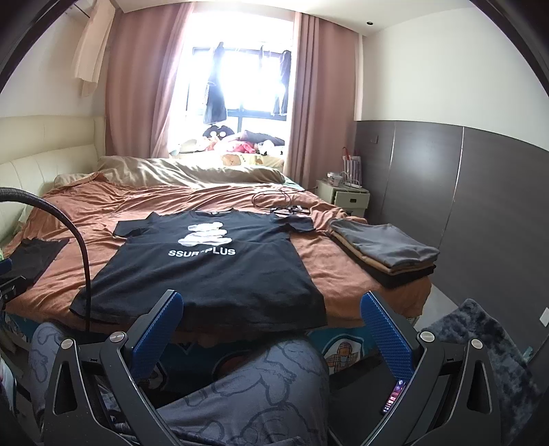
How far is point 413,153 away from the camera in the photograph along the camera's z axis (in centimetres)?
132.8

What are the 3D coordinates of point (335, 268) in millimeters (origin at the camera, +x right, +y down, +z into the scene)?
(182, 107, 583)

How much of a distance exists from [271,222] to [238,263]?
0.34 m

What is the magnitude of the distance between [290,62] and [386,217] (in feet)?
6.74

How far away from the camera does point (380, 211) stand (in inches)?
69.38

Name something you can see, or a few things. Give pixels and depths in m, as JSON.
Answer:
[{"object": "flat black printed T-shirt", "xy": [206, 271], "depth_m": 0.504}]

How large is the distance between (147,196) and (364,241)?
3.483ft

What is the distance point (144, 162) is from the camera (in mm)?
1344

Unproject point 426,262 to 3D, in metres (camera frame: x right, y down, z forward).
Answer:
(0.486, 0.099, 0.540)

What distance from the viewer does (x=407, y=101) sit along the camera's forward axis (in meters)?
1.28

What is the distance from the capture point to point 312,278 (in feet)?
1.72

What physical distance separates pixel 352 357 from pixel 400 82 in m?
2.06

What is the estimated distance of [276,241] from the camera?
0.69 meters

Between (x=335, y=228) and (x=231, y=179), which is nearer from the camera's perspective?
(x=335, y=228)

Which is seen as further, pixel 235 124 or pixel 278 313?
pixel 235 124

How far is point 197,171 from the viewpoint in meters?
1.45

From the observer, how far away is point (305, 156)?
6.409 feet

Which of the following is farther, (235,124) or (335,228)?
(235,124)
